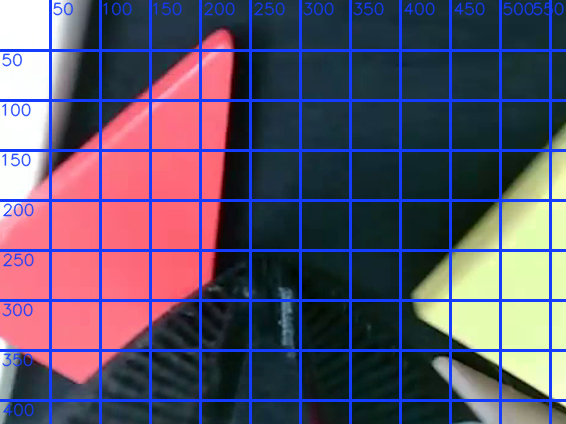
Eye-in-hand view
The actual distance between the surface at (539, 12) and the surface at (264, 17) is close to 4.7 cm.
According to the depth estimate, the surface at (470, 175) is 10.6 cm from the camera.
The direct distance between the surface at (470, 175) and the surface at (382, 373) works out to 4.1 cm.
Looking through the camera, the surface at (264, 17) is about 9.5 cm away.
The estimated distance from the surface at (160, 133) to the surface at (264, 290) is 4.1 cm.
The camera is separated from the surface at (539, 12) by 9.2 cm.
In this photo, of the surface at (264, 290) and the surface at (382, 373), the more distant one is the surface at (264, 290).
